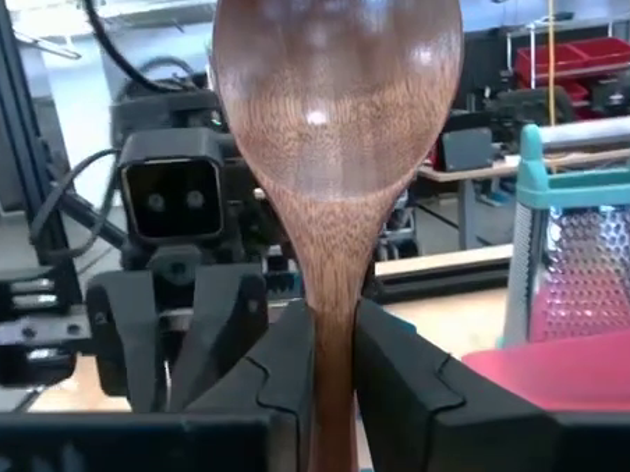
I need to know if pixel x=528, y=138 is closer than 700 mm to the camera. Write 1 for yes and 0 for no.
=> 1
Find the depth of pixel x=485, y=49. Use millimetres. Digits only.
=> 4004
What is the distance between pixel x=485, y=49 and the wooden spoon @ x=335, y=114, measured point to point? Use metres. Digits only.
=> 4.474
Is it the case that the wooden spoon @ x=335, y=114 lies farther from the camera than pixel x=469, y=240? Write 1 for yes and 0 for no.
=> 0
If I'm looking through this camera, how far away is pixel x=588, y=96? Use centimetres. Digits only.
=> 362.7
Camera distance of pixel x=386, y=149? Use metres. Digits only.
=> 0.097
